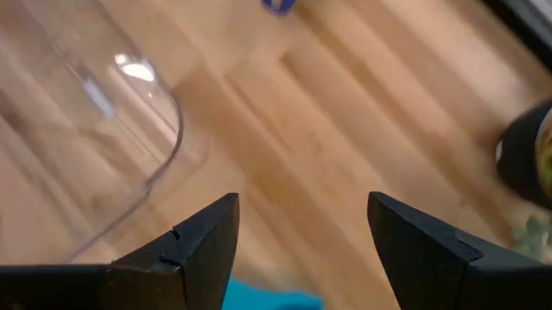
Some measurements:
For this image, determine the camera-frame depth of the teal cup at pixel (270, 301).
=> About 22.1 cm.
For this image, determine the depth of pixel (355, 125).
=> About 26.3 cm.
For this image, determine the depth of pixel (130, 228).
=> About 25.8 cm.
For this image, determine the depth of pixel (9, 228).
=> About 25.9 cm.
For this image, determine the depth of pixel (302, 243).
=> About 25.6 cm.
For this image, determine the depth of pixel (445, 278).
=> About 6.4 cm.
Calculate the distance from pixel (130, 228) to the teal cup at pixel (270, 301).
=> About 13.9 cm.
